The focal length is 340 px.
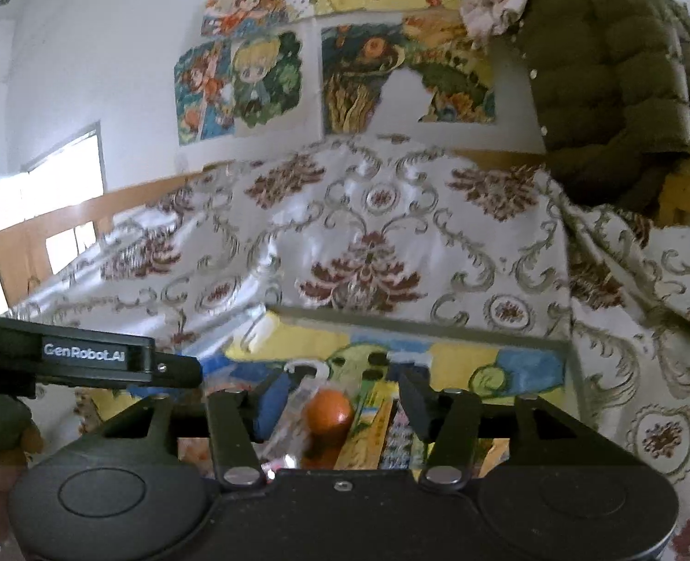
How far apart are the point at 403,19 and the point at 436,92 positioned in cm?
26.4

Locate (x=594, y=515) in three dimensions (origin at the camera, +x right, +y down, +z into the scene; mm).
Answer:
(42, 39, 35)

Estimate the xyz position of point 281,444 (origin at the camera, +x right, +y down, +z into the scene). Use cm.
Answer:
(-4.0, 10.3, 19.7)

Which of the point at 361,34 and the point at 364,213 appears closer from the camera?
the point at 364,213

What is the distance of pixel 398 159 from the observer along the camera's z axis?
629mm

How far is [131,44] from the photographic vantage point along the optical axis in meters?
0.97

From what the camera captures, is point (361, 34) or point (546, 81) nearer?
point (546, 81)

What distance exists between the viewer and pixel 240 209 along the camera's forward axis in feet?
1.95

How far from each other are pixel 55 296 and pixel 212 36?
3.434ft

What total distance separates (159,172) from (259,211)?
34.32 inches

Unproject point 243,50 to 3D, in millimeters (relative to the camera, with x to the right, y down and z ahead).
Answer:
(-341, -780, 936)

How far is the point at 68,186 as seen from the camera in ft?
4.21

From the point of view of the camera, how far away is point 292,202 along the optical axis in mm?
574

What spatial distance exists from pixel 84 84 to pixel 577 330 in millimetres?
1910

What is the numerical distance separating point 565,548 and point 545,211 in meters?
0.60

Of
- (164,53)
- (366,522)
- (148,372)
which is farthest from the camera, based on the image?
(164,53)

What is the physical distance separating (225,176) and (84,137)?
99.5 centimetres

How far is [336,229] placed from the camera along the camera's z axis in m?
0.54

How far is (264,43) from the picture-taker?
91.8cm

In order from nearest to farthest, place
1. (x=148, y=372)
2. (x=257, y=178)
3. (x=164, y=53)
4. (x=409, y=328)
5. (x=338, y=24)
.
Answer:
(x=148, y=372) → (x=409, y=328) → (x=257, y=178) → (x=338, y=24) → (x=164, y=53)

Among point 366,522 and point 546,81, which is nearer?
point 366,522

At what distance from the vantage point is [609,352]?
9.15 inches

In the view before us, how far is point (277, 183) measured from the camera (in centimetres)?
63.2
